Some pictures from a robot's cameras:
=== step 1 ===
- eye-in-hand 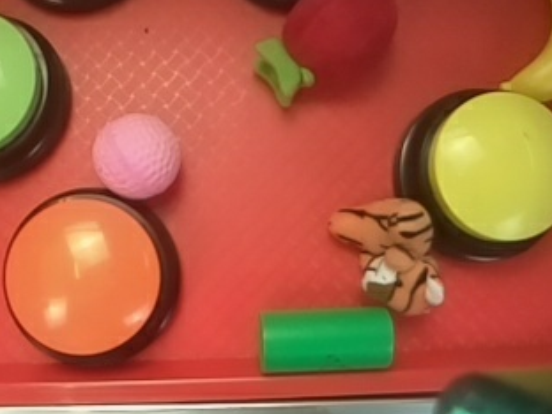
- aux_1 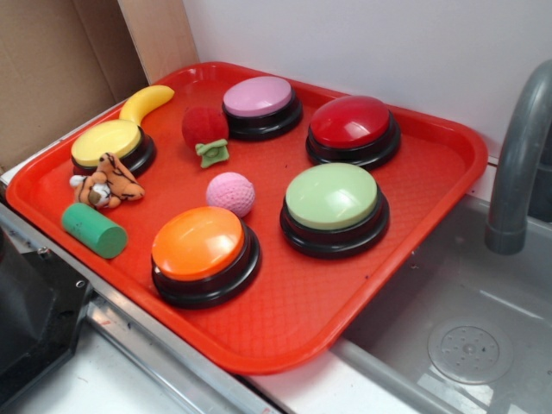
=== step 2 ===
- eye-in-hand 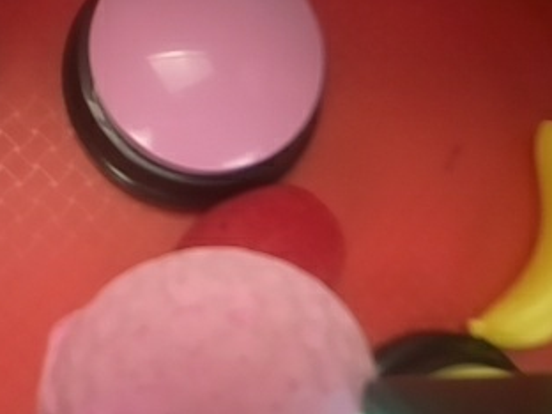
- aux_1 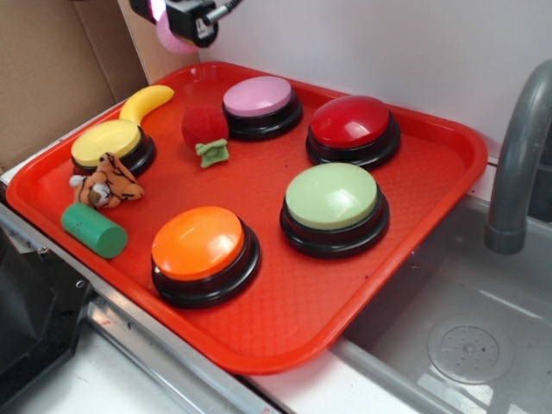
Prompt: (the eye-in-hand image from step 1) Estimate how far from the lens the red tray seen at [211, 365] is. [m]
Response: 0.279

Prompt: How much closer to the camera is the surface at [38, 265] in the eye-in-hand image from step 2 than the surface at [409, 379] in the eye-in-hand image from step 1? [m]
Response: 0.098

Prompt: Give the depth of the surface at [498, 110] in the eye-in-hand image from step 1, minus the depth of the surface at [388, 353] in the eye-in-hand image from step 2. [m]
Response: 0.073

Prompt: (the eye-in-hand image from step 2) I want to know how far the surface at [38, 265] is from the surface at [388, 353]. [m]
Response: 0.125

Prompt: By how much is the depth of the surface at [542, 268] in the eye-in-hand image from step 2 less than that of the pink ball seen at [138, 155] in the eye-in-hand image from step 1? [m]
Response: 0.038

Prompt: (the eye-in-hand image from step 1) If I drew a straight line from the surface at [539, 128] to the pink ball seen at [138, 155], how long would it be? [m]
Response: 0.184

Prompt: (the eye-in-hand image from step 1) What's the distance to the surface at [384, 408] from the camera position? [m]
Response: 0.284

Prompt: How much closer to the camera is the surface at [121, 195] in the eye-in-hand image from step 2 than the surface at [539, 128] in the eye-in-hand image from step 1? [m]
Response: 0.090

